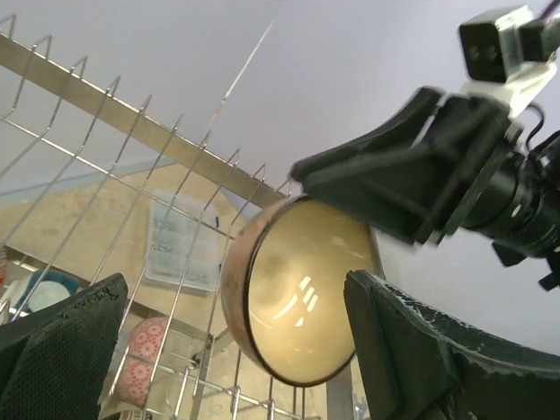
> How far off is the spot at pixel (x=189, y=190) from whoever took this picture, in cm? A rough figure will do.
I'd estimate 87 centimetres.
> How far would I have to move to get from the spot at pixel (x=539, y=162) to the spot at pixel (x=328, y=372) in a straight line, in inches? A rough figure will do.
Roughly 8 inches.
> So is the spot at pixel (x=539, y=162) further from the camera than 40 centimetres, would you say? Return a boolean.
False
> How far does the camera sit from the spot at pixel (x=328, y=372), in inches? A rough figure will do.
It's 11 inches away.
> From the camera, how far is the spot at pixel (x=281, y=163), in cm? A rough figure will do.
That's 87 centimetres.
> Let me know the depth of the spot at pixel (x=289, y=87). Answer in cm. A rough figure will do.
The depth is 81 centimetres.
